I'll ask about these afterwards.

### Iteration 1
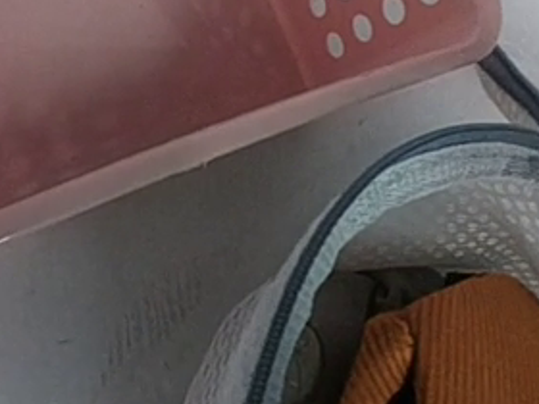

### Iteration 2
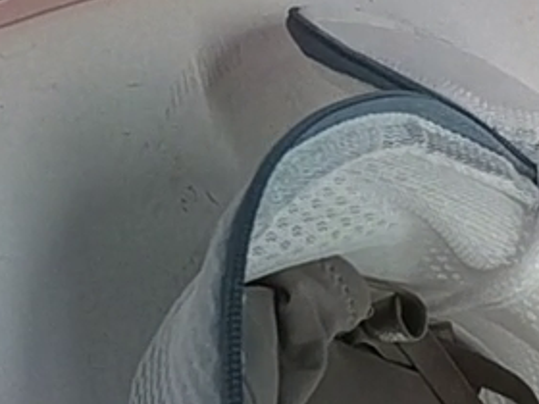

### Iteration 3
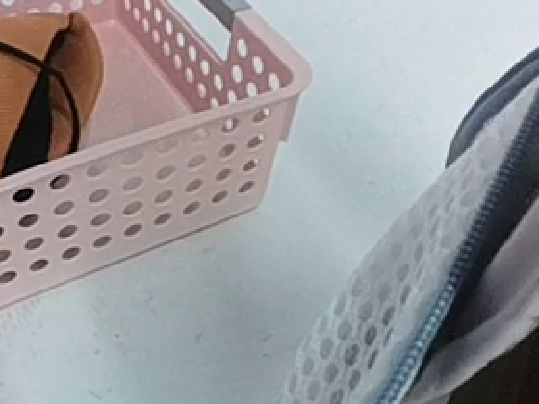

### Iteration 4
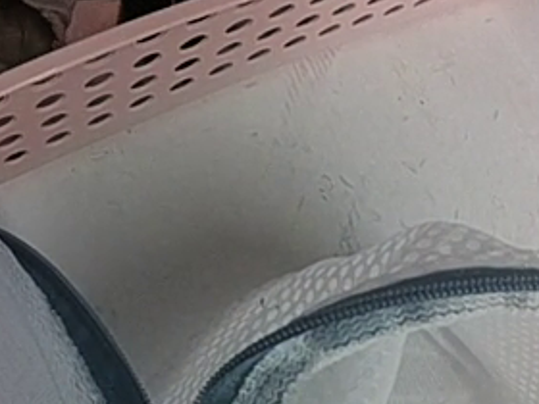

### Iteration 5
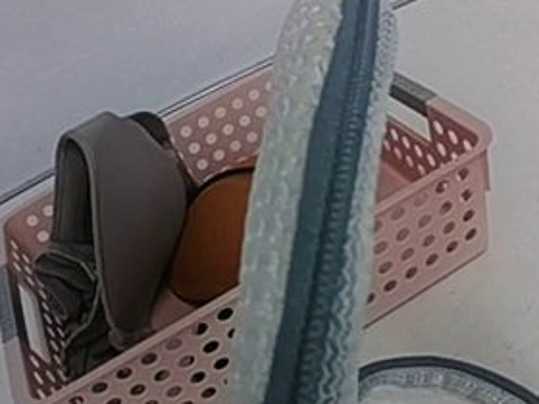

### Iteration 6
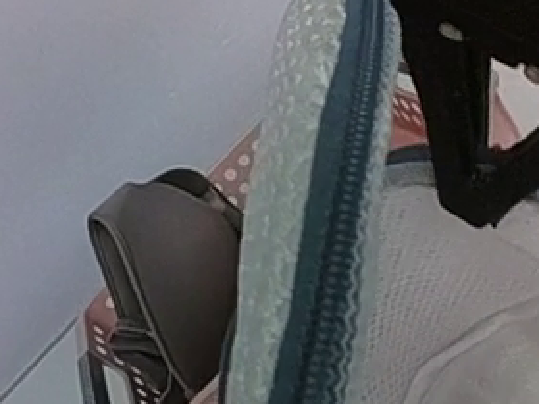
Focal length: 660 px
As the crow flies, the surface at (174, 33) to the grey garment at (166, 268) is 15.1in.
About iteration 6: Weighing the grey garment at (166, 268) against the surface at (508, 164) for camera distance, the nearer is the surface at (508, 164).
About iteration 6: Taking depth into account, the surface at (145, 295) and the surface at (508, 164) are 9.9in apart.
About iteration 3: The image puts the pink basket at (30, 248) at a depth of 10.1in.
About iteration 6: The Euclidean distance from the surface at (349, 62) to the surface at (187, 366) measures 12.7in.
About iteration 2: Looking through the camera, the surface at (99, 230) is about 8.4in away.
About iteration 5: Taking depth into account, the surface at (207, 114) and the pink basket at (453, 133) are 7.7in apart.
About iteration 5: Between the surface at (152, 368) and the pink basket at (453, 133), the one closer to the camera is the surface at (152, 368).
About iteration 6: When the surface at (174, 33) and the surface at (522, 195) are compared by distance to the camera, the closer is the surface at (522, 195).
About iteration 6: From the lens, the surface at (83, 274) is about 30.0in away.
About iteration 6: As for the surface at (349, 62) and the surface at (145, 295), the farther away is the surface at (145, 295).
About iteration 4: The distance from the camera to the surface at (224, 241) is 9.0in.
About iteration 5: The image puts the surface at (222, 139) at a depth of 19.9in.
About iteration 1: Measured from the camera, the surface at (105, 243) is 7.7in away.
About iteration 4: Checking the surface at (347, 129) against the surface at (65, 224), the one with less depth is the surface at (65, 224).
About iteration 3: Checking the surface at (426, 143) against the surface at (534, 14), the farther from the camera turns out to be the surface at (534, 14).
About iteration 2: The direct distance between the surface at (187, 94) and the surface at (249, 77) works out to 1.1in.
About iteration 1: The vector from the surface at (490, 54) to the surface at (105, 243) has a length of 4.9in.
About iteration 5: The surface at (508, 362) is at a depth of 12.9in.
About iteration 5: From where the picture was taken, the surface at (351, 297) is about 2.7in away.
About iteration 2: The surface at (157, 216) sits 8.7in from the camera.
